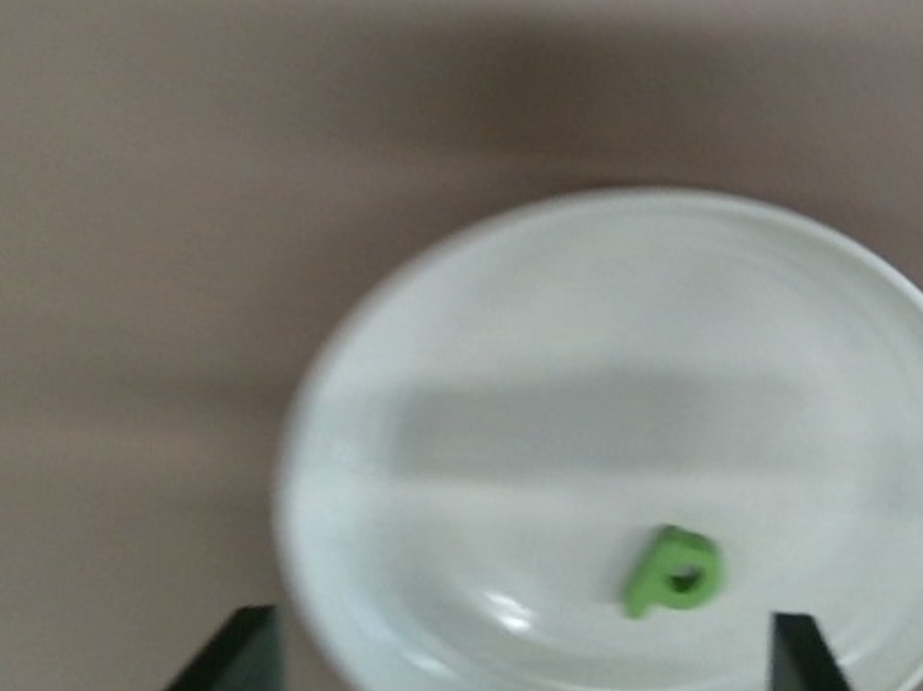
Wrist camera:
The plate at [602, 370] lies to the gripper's right.
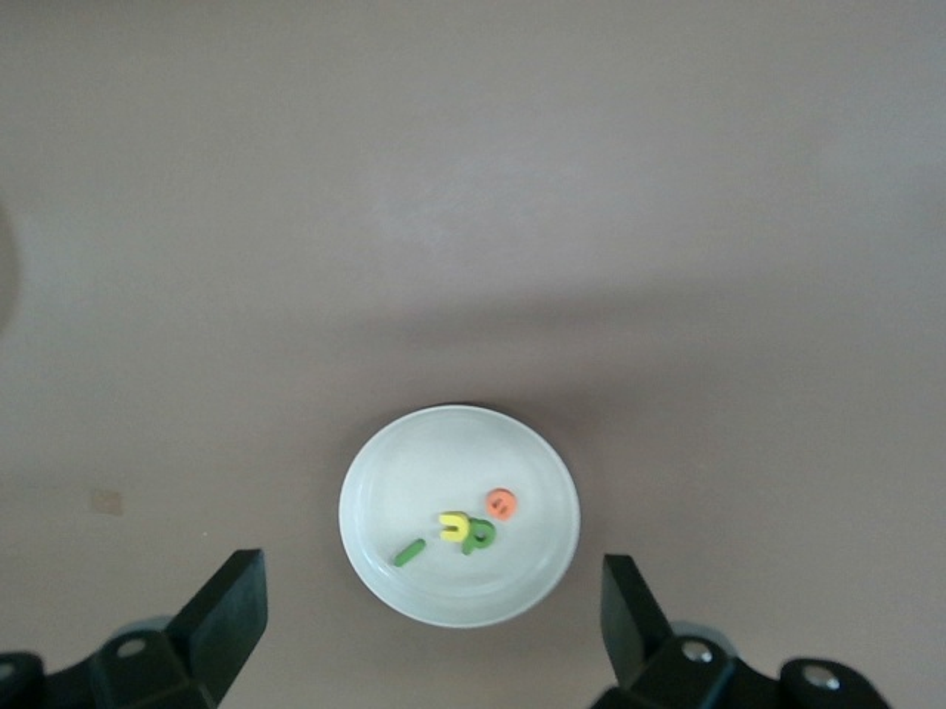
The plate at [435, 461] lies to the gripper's left.
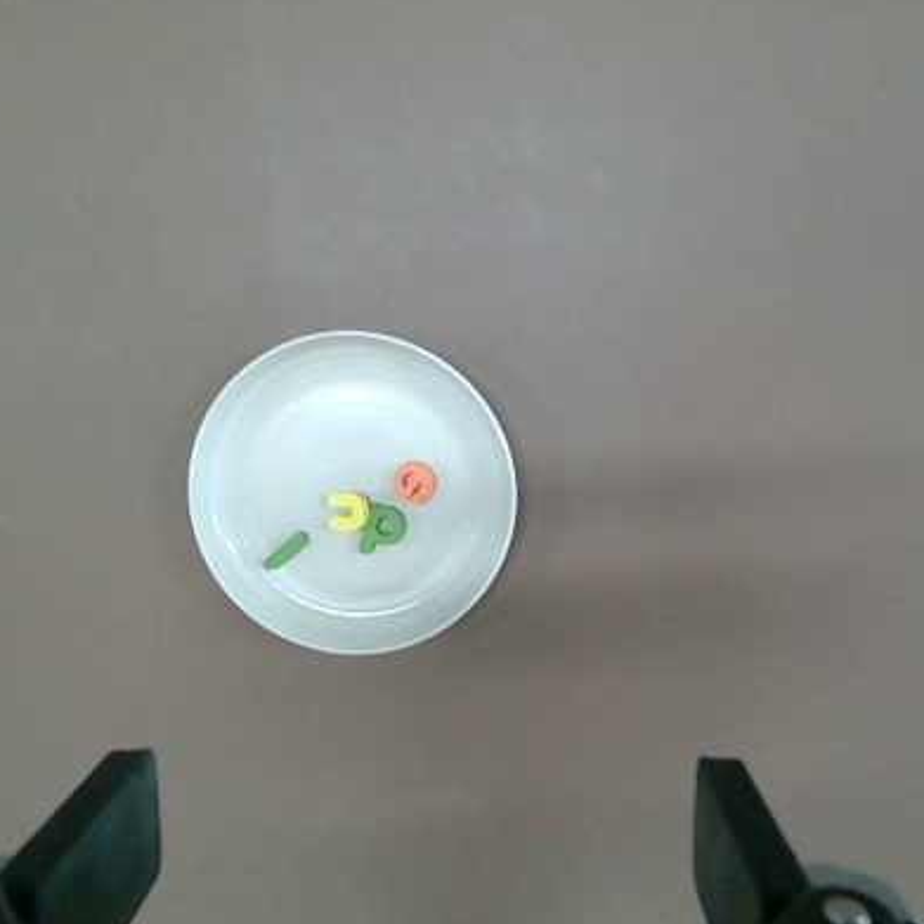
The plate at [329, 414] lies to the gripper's left.
